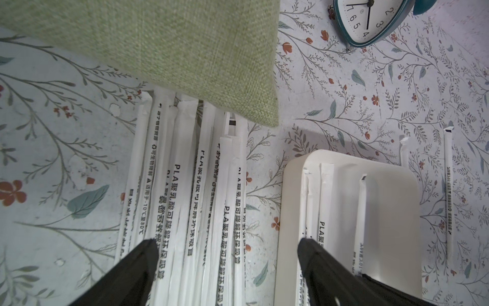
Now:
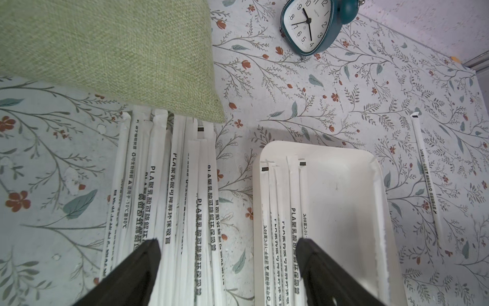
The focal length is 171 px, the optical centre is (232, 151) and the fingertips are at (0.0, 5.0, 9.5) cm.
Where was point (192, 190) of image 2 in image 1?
[220, 195]
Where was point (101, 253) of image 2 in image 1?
[113, 260]
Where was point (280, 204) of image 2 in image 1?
[310, 217]
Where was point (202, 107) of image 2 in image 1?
[258, 106]
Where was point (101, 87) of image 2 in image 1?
[129, 62]
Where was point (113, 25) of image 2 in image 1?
out of view
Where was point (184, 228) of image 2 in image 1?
[207, 237]
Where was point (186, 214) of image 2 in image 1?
[211, 222]
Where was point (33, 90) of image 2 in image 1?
[26, 48]
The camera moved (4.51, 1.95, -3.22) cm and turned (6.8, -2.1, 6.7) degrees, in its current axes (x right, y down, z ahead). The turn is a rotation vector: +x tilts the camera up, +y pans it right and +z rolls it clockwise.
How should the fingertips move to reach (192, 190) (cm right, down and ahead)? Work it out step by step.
Match in image 1: (220, 195)
Lens distortion: small
Corrected for the turn = (220, 195) rotated by (-6.8, 2.1, -6.7) degrees = (233, 218)
Disparity in x = 233 - 192 = 41 px
Pixels from centre = 233 - 232 = 1 px
Depth = (focal length × move right - pixels from centre × move ahead) / disparity = (171 × 4.51 - 1 × (-3.22)) / 41 = (771.21 - (-3.22)) / 41 = 774.43 / 41 = 18.9 cm
Right of the camera ≈ -4.4 cm
Down from the camera ≈ 4.0 cm
From the fingertips = (right, down, depth) - fingertips = (-4.4, 4.0, 18.9) - (0.0, 5.0, 9.5) = (-4.4, -1.0, 9.4) cm
Between the fingers? no
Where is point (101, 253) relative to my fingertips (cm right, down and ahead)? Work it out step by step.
Match in image 1: (113, 260)
Lens distortion: small
Corrected for the turn = (113, 260) rotated by (-6.8, 2.1, -6.7) degrees = (127, 302)
Disparity in y = 302 - 253 = 49 px
Pixels from centre = 302 - 151 = 151 px
Depth = (focal length × move down - pixels from centre × move ahead) / disparity = (171 × 1.95 - 151 × (-3.22)) / 49 = (333.45 - (-486.22)) / 49 = 819.67 / 49 = 16.7 cm
Right of the camera ≈ -12.8 cm
Down from the camera ≈ 9.4 cm
From the fingertips = (right, down, depth) - fingertips = (-12.8, 9.4, 16.7) - (0.0, 5.0, 9.5) = (-12.8, 4.4, 7.2) cm
Between the fingers? no
